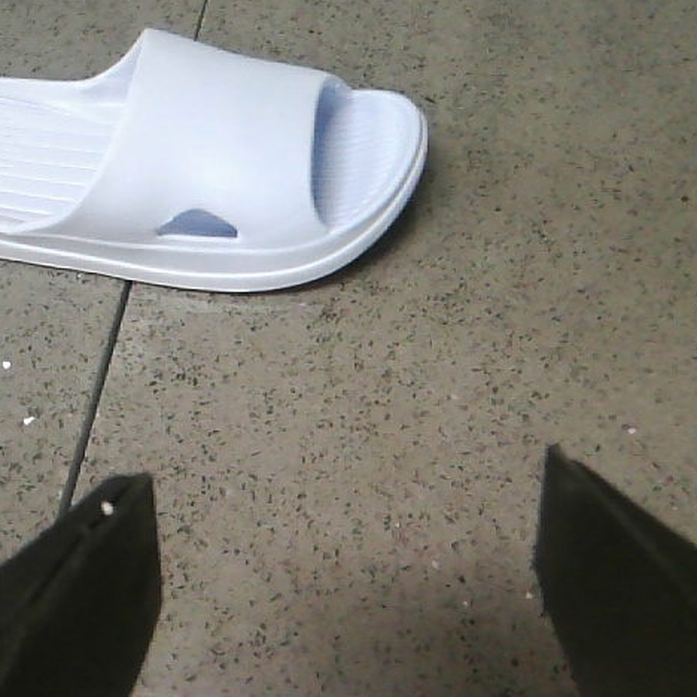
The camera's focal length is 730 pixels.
in gripper-cam coordinates, is the slipper at (x=197, y=167) an up move or a down move? Up.
Compared with the jaws, is the slipper at (x=197, y=167) on the left or the right? Left.
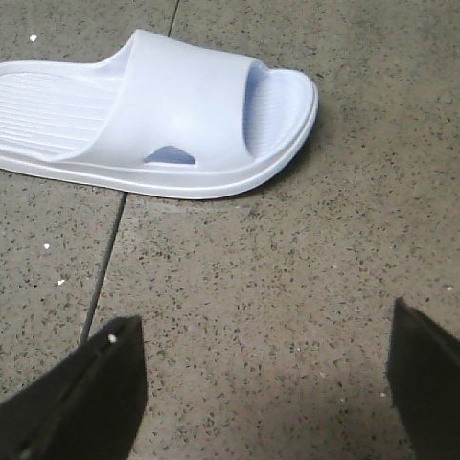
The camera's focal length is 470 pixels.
in gripper-cam coordinates, is the slipper at (x=170, y=119) an up move or a down move? Up.
Compared with the jaws, is the slipper at (x=170, y=119) on the left or the right? Left.
